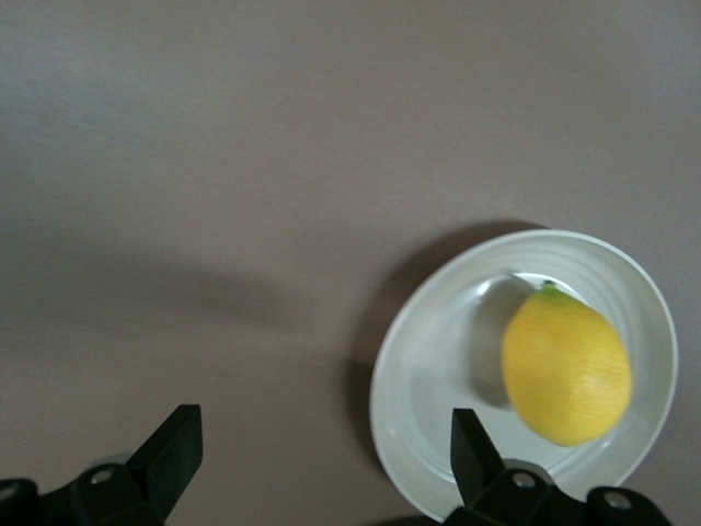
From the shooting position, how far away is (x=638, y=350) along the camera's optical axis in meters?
0.265

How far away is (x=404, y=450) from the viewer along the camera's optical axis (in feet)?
0.833

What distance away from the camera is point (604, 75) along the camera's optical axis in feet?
0.816

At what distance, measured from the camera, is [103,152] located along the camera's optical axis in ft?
0.713

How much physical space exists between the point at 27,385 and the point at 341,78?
24.1 cm

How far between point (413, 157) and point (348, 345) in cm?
11.7

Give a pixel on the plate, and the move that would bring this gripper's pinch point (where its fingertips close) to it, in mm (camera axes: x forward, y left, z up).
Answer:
(433,367), offset (94, -58, 2)

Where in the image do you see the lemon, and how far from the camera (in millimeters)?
(567, 365), 204 millimeters

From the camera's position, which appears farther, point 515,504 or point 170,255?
point 170,255

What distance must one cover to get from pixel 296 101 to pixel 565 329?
0.183 m

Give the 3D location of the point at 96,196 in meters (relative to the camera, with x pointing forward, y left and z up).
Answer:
(0.221, 0.135, 0.037)

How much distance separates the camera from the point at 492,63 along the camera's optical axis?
23.8 cm

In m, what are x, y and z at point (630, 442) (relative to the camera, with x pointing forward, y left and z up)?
(0.271, -0.178, -0.112)

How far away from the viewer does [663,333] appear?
0.836 ft

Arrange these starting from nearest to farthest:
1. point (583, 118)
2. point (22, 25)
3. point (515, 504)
point (515, 504) → point (22, 25) → point (583, 118)

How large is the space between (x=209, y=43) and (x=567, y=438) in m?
0.270

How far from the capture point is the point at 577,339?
207 mm

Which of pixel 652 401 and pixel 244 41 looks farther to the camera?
pixel 652 401

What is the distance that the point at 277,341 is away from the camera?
24.9cm
